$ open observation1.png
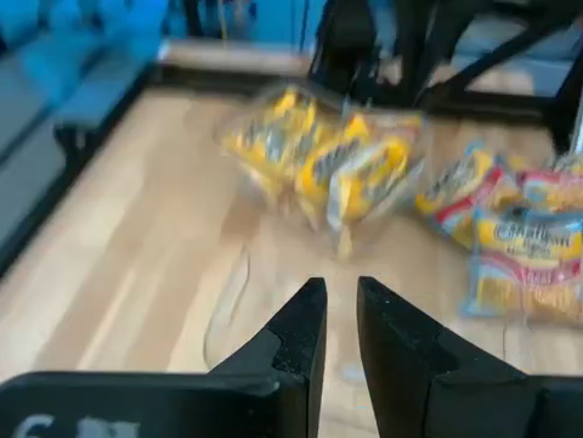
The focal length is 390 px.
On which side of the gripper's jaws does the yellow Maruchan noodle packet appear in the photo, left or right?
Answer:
right
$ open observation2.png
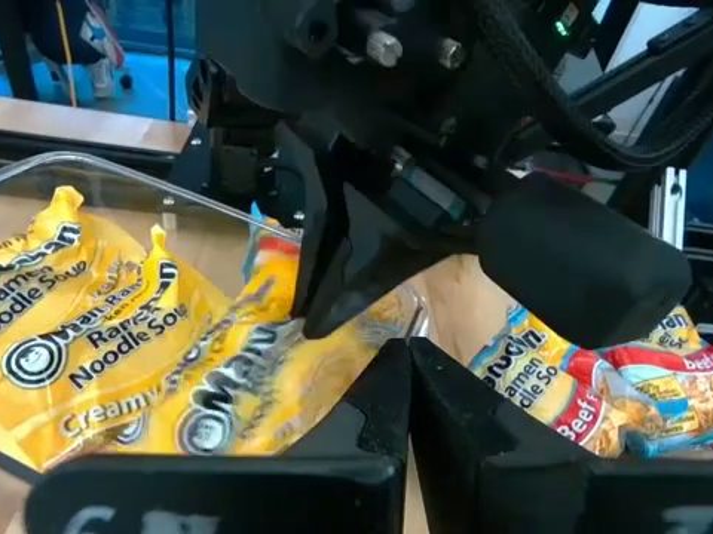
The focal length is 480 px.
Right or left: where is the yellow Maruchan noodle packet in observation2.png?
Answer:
left
